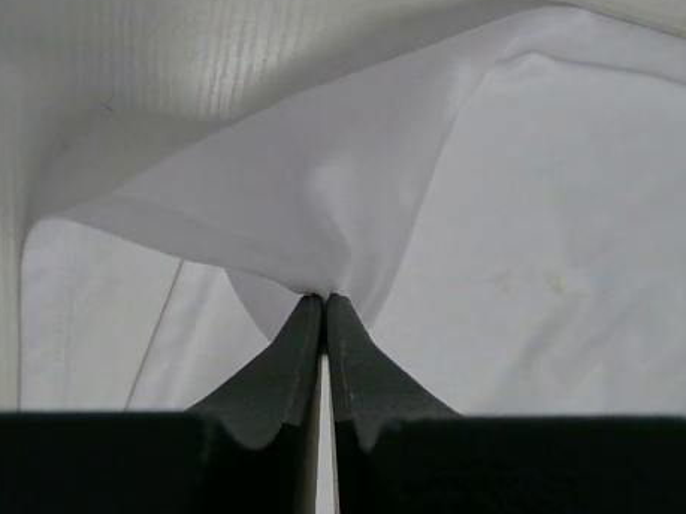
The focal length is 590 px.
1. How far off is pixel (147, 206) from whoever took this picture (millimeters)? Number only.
214
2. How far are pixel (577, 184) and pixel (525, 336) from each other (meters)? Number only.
0.084
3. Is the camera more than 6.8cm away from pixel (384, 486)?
nope
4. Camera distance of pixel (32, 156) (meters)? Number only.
0.193
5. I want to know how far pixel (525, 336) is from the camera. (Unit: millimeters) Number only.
309
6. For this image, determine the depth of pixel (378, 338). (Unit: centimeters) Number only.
27.7
